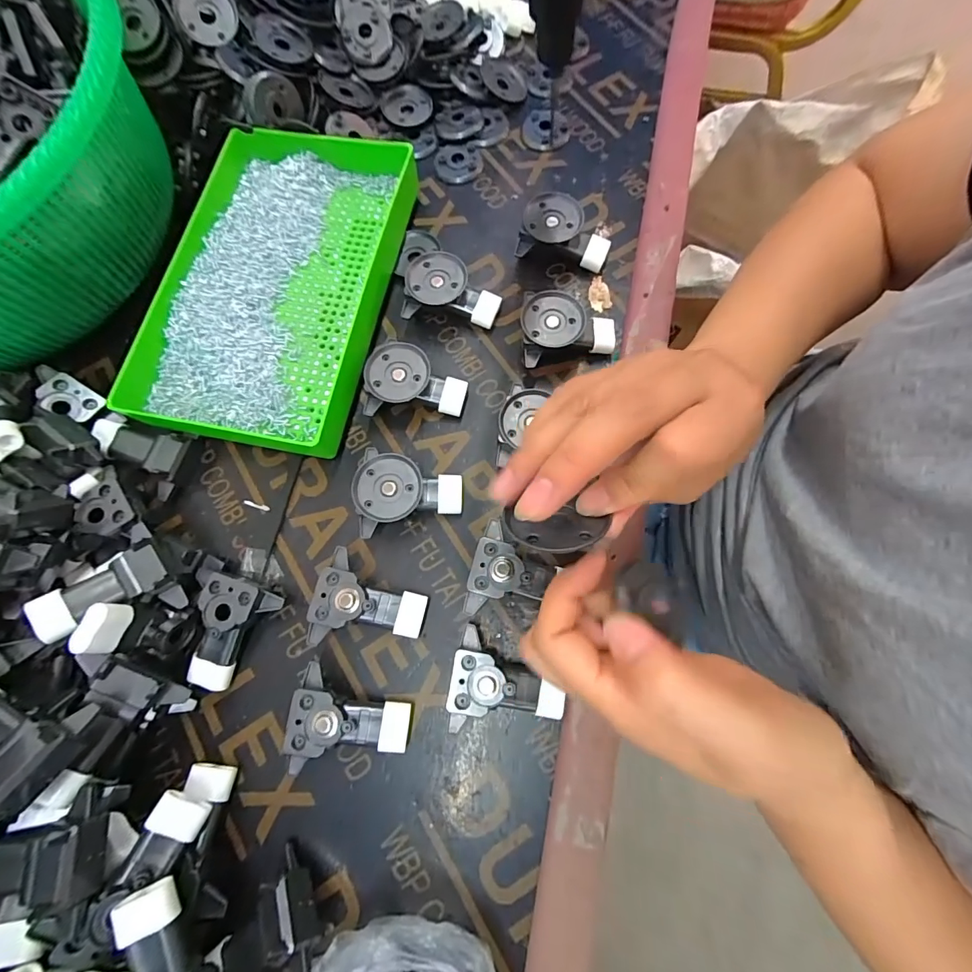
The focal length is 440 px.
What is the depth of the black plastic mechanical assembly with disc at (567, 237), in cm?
32.9
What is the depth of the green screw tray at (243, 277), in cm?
32.2
